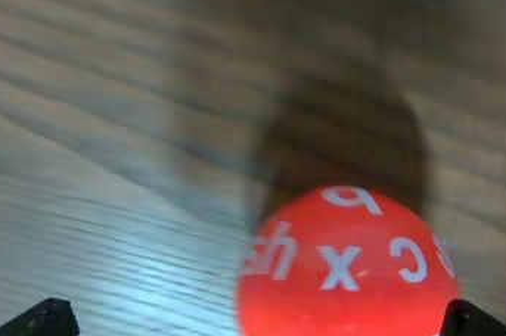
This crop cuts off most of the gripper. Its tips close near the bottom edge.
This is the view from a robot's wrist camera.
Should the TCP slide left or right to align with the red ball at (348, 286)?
right
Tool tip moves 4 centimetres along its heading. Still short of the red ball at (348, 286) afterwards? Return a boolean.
false
